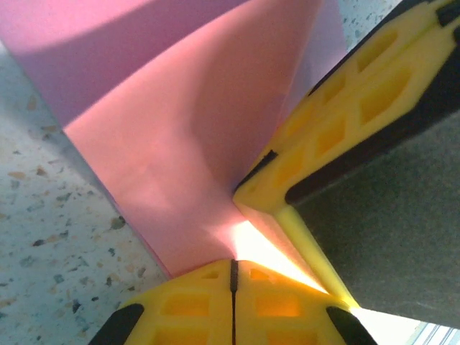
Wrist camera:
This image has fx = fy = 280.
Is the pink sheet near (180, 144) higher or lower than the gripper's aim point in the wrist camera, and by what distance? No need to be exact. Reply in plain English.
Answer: Go 0.05 metres up.
